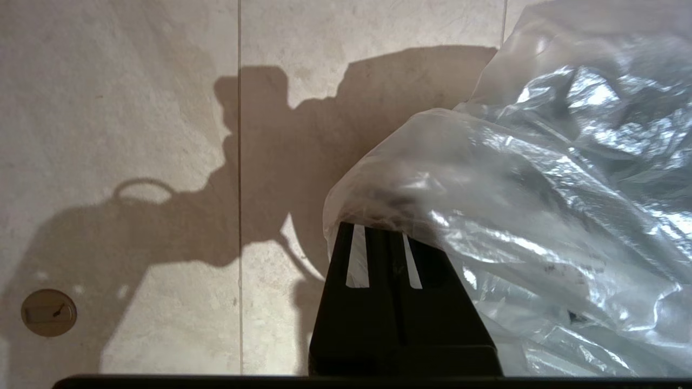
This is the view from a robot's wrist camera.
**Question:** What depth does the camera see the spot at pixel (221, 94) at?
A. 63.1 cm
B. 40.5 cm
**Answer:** B

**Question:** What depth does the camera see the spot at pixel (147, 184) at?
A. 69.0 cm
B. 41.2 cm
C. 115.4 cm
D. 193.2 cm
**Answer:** B

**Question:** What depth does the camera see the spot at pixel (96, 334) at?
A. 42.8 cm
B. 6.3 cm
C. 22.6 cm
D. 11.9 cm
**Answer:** A

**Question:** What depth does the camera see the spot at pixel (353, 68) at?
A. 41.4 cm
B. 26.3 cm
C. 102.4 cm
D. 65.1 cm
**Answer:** A

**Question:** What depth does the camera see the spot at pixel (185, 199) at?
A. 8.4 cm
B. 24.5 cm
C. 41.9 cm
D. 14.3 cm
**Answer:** C

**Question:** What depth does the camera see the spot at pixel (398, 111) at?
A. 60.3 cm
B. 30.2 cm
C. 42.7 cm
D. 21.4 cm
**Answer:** C

